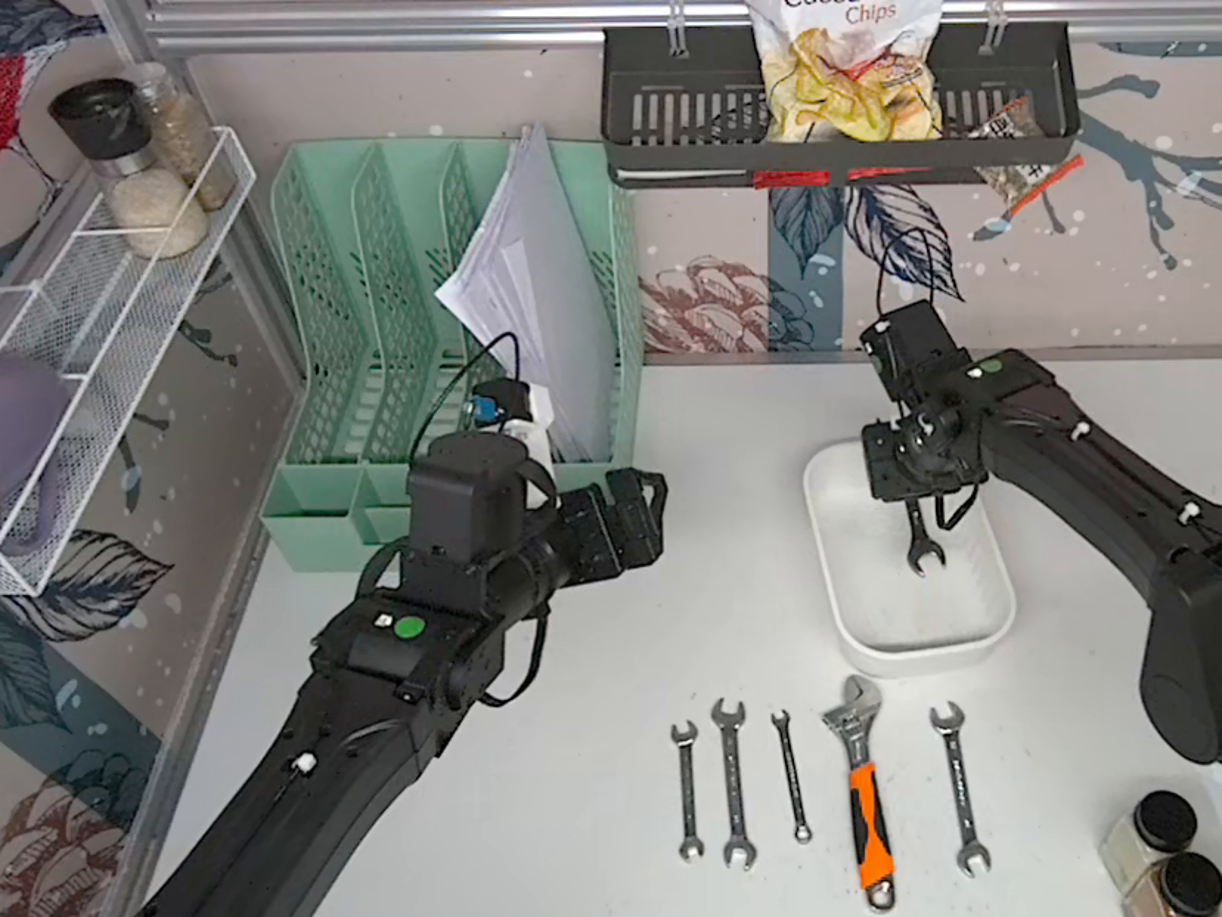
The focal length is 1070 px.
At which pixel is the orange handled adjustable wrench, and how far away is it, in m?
(877, 876), 0.858 m
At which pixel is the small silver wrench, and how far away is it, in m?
(691, 849), 0.875 m
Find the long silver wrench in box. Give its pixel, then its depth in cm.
(973, 851), 87.1 cm
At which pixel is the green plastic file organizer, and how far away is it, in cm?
(368, 237), 104.3 cm
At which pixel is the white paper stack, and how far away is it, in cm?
(536, 272), 95.6 cm
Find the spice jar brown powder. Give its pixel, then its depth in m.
(1171, 902), 0.755 m
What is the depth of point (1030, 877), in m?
0.863
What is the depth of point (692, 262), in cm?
120.7
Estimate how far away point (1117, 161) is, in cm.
112.4
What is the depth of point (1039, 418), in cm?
69.8
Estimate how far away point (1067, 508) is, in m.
0.680
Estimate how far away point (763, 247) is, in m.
1.191
